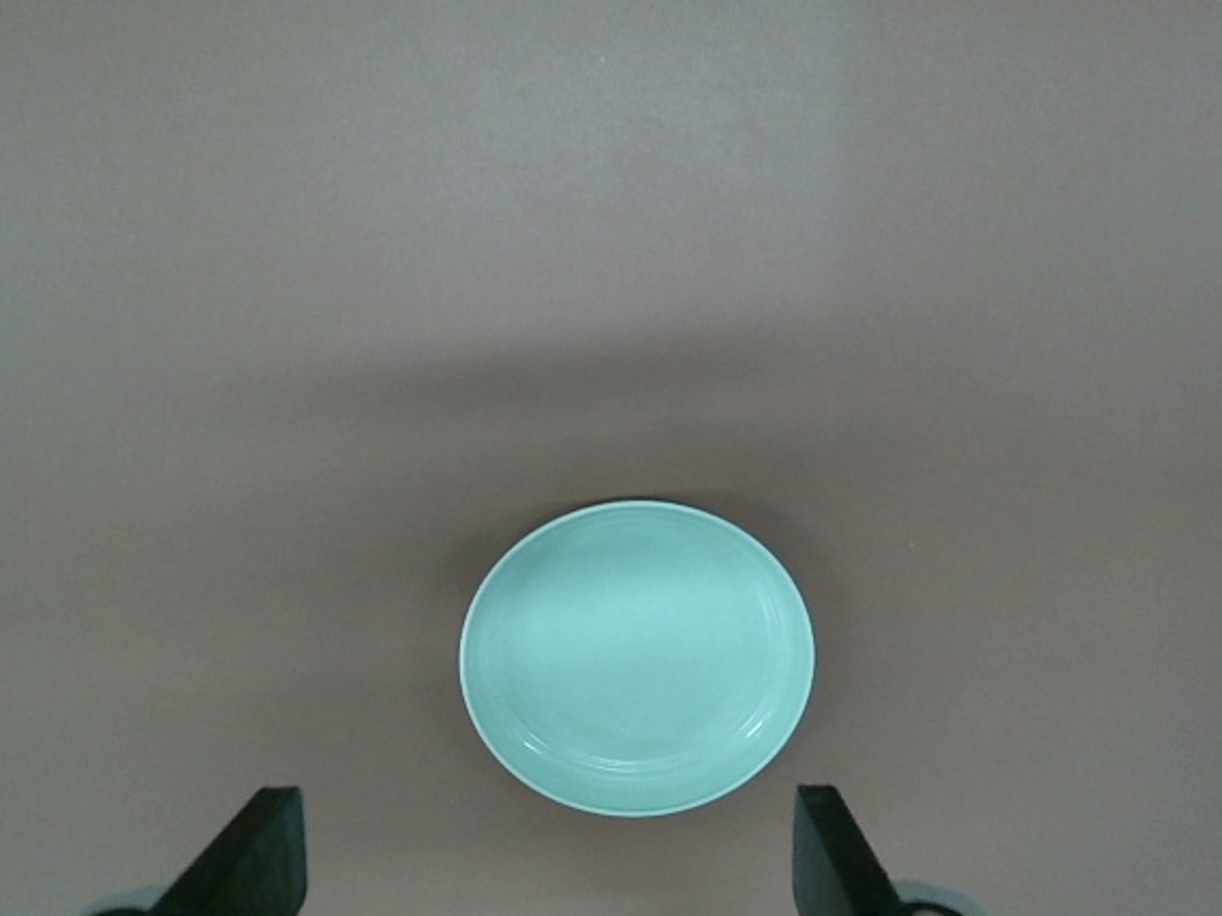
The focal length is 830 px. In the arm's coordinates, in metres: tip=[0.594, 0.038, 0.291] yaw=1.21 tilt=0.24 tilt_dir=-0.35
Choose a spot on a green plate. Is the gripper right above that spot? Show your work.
Green plate: pixel (636, 653)
Spot straight below the gripper: (581, 424)
Error right in the picture ≈ 0.028 m
Error up in the picture ≈ -0.135 m
Picture right, in the arm's axes = (cos(yaw), sin(yaw)) = (cos(1.21), sin(1.21)) = (0.353, 0.936)
Picture up, in the arm's axes = (-sin(yaw), cos(yaw)) = (-0.936, 0.353)
Move = error right * picture right + error up * picture up = 0.028 * (0.353, 0.936) + (-0.135) * (-0.936, 0.353) = (0.136, -0.021) m
Target = tip + move = (0.594, 0.038) + (0.136, -0.021) = (0.730, 0.017) m
Length of the move = sqrt(0.136^2 + (-0.021)^2) = 0.138 m
Lined up (within 0.02 m)? 0.138 >= 0.02, so no
